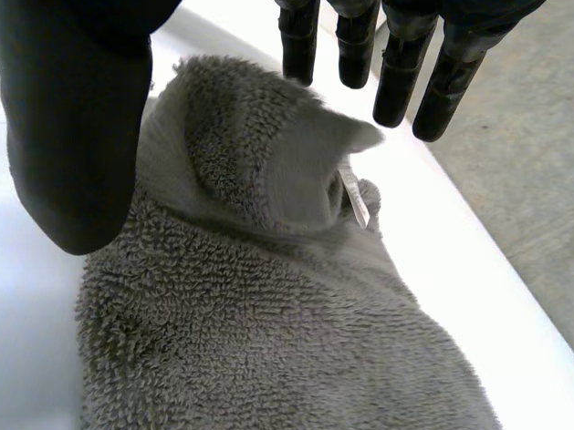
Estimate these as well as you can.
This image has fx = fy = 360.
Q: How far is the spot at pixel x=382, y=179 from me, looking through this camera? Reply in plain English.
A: I'd say 44.3 cm.
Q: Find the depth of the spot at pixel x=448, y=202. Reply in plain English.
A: Looks like 56.5 cm.
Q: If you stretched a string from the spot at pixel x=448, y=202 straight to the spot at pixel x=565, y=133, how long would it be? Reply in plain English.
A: Straight line: 20.7 cm.
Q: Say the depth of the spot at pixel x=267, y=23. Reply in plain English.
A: The camera is 48.6 cm from the spot at pixel x=267, y=23.
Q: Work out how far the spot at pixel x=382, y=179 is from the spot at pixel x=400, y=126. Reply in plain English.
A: It's about 26.6 cm.
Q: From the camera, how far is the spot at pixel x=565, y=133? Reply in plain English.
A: The spot at pixel x=565, y=133 sits about 55.3 cm away.
